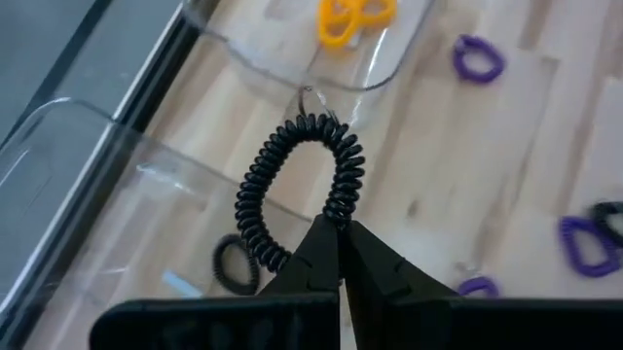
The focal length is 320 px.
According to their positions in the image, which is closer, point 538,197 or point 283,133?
point 283,133

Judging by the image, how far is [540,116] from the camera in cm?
31.9

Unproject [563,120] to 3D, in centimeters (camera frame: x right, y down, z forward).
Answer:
(25.2, -5.8, 31.5)

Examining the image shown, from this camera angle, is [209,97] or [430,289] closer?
[430,289]

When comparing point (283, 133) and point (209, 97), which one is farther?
point (209, 97)

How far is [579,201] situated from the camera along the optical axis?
11.68 inches

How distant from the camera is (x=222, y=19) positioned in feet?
1.283

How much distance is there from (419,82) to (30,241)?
1.440ft

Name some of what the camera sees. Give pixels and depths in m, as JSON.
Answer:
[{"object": "black coiled spring keychain", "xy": [296, 185], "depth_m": 0.332}]

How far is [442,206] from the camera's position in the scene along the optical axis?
32.0 centimetres

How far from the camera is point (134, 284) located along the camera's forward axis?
0.309 meters

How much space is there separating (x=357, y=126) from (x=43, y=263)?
0.344 m

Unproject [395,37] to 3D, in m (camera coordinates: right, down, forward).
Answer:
(0.095, -0.163, 0.365)

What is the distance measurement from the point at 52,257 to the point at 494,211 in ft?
1.438

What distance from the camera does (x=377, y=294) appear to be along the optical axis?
0.212 ft

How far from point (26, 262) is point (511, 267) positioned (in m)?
0.469

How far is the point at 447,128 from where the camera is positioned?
0.338 metres

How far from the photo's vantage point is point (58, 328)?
0.297 meters
